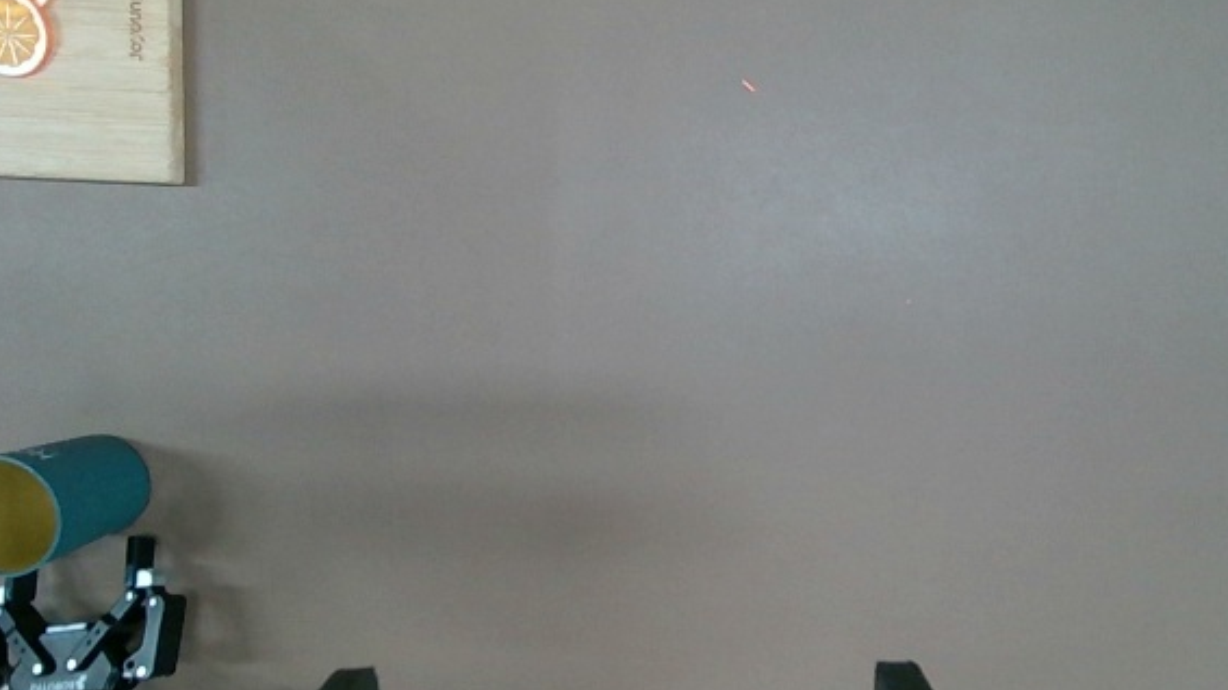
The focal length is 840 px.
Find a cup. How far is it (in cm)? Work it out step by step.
Location: (66, 500)
Opposite edges: (50, 443), (73, 549)
Apparent size = sqrt((73 - 50)^2 + (549 - 443)^2) = 108 px
Real size: about 7.5 cm
Depth = focal length * real size / apparent size = 840 * 7.5 / 108 = 58.3 cm
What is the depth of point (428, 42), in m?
0.596
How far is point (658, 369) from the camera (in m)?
0.624
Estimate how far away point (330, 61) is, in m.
0.598
